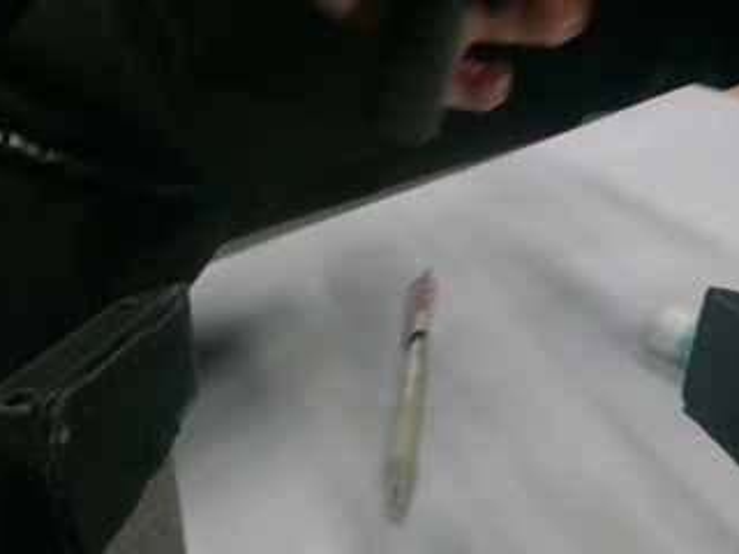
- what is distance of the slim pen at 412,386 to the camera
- About 0.245 m from the camera.
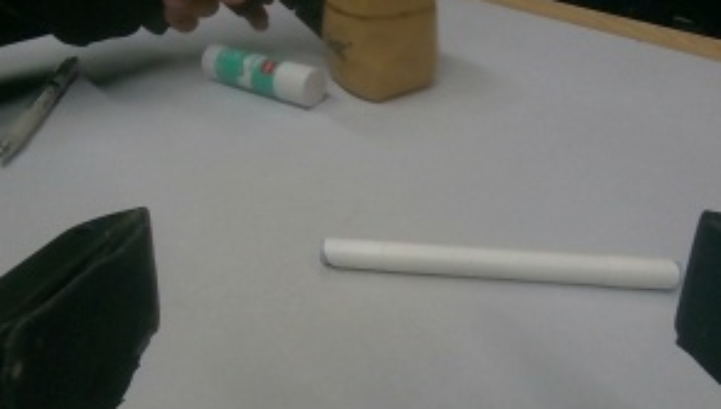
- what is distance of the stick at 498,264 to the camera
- About 0.220 m from the camera.
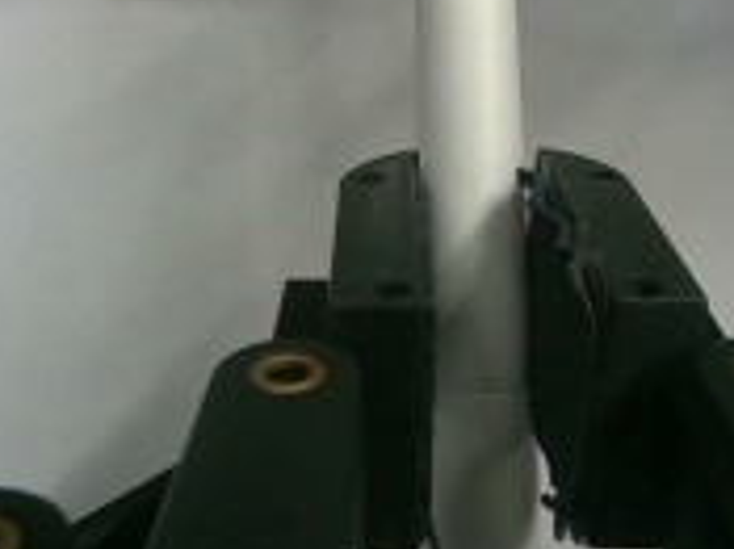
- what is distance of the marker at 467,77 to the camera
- About 0.091 m from the camera.
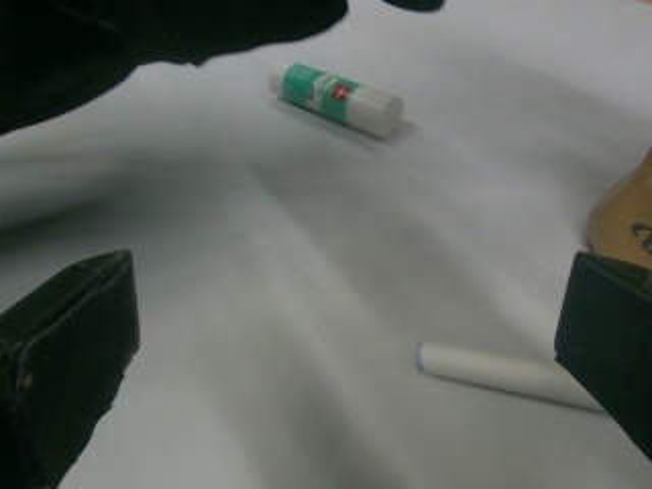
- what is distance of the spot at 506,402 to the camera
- About 0.170 m from the camera.
